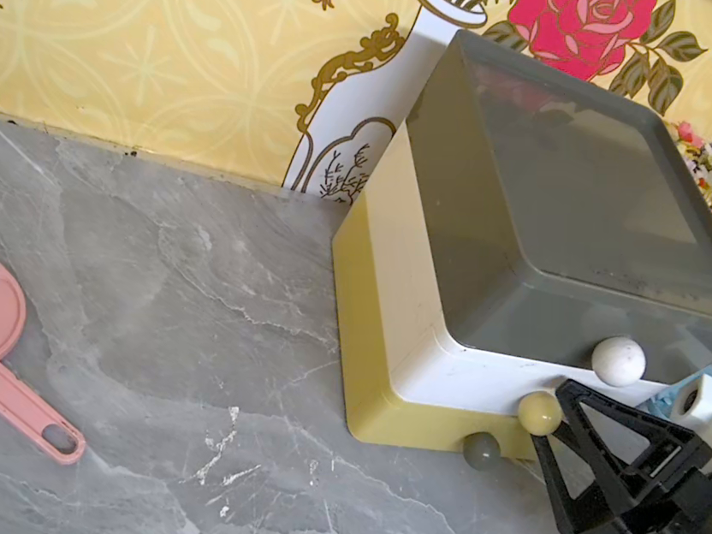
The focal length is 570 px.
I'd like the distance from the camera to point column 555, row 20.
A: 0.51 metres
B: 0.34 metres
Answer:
A
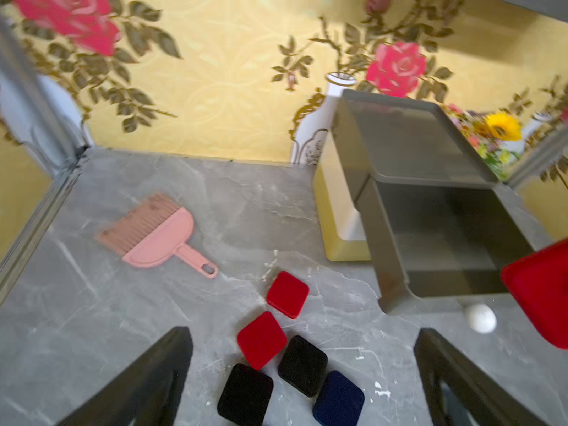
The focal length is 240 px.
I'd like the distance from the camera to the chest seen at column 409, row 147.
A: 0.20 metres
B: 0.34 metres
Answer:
B
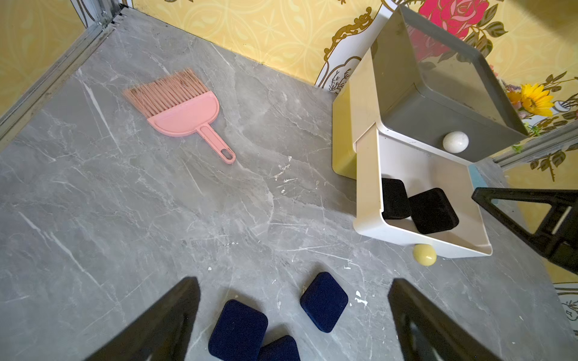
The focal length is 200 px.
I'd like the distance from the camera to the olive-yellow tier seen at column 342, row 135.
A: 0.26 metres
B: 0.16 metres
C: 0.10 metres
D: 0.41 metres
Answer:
D
